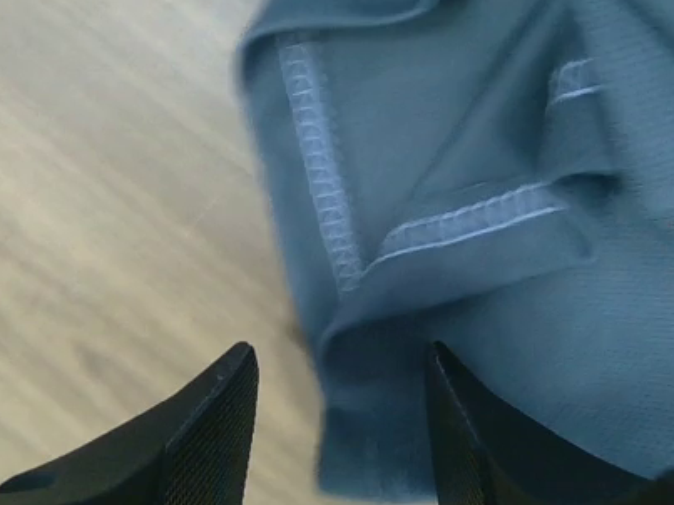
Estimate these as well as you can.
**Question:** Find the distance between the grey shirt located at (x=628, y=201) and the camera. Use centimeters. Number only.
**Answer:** 12.0

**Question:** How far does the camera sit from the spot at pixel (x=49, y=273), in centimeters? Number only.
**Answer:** 18.4

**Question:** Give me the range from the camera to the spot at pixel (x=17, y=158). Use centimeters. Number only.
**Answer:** 17.4

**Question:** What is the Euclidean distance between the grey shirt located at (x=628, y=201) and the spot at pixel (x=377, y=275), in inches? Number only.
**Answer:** 2.0

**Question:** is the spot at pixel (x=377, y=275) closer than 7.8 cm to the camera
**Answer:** nope

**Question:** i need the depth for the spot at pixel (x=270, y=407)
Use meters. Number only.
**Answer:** 0.172

